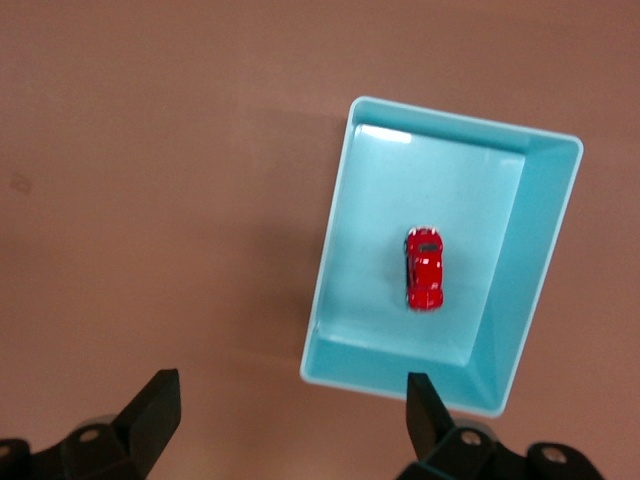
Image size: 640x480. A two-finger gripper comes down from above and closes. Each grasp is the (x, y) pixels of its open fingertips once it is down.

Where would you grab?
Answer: [[399, 267], [444, 268]]

